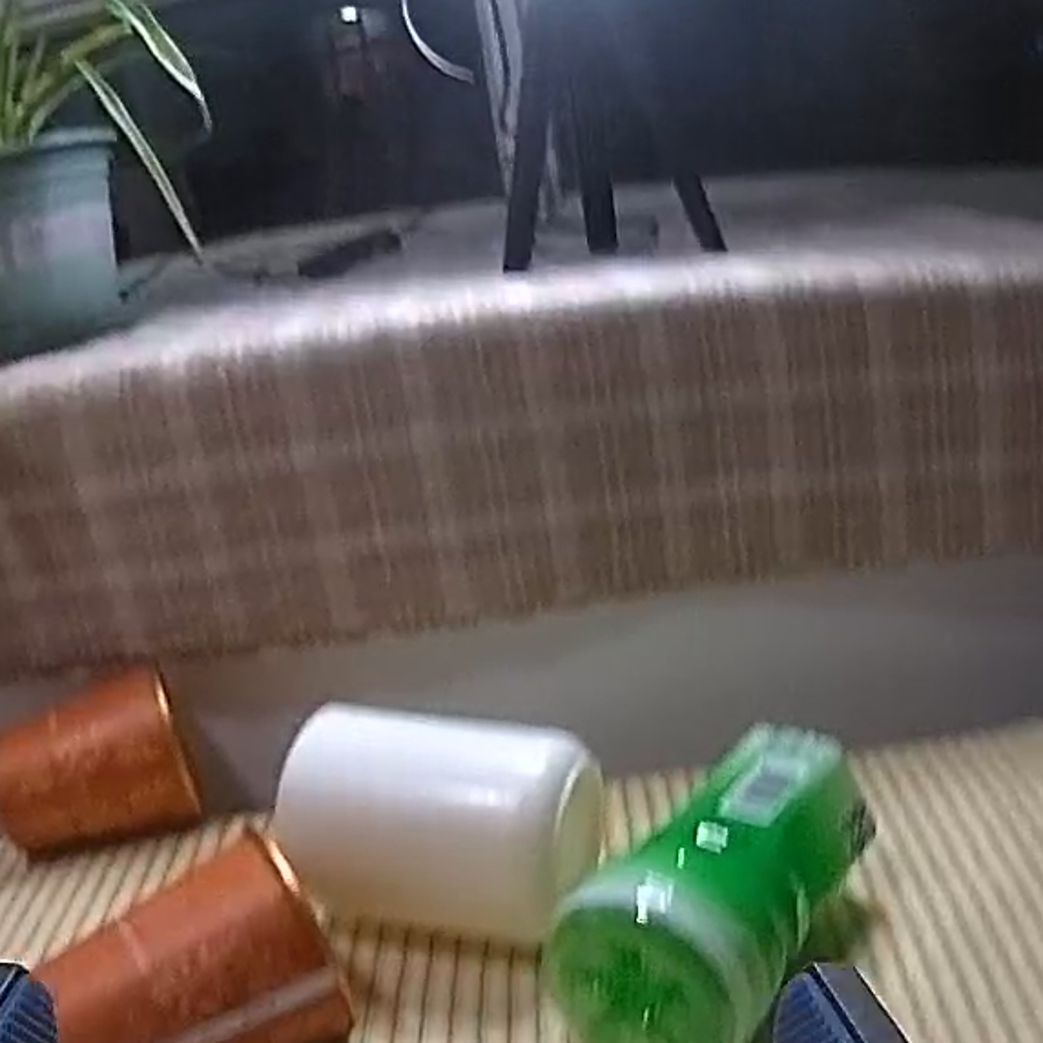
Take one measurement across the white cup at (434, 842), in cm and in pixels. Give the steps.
Actual size ~ 6.9 cm
Edges: (422, 927), (453, 720)
Size in the image = sqrt((453 - 422)**2 + (927 - 720)**2) = 209 px
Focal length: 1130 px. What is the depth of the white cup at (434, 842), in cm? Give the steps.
Distance from the camera = focal length * actual size / size in the image = 1130 * 6.9 / 209 = 37.3 cm
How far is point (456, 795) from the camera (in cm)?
34.9
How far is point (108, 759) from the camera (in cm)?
44.5
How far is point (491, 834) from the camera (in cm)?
34.2
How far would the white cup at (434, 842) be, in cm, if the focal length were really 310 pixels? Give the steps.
Distance from the camera = focal length * actual size / size in the image = 310 * 6.9 / 209 = 10.2 cm
